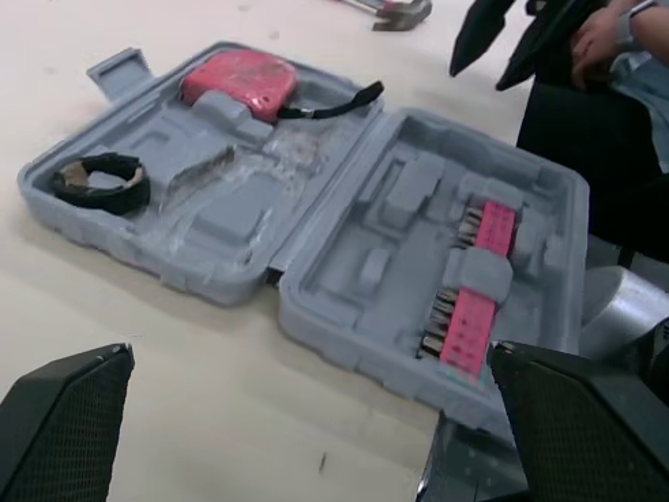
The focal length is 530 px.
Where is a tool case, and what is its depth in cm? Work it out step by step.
Pixel: (346, 206)
Edge pixels: (105, 111), (578, 325)
Size in the image = √((578 − 105)² + (325 − 111)²) = 519 px
True size ≈ 24.9 cm
Distance = focal length × true size / size in the image = 530 × 24.9 / 519 = 25.4 cm
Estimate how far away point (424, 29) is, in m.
0.492
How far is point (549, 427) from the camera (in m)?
0.082
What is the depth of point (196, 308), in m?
0.224
